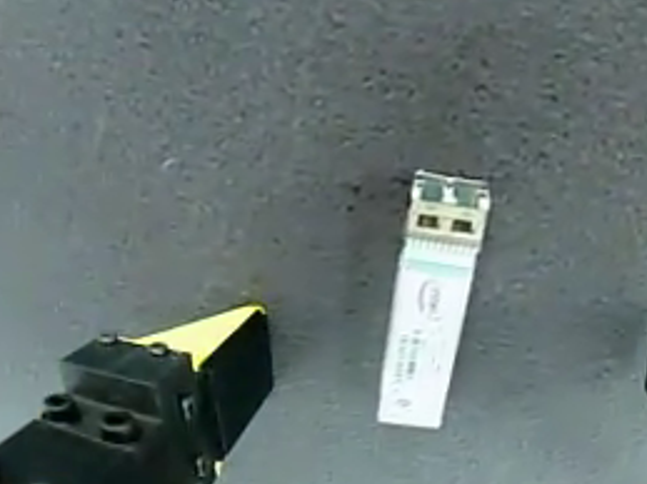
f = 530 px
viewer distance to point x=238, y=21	4 inches.
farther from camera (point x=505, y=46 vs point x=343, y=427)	Point x=343, y=427.
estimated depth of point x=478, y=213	4 inches.
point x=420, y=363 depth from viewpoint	4 inches.
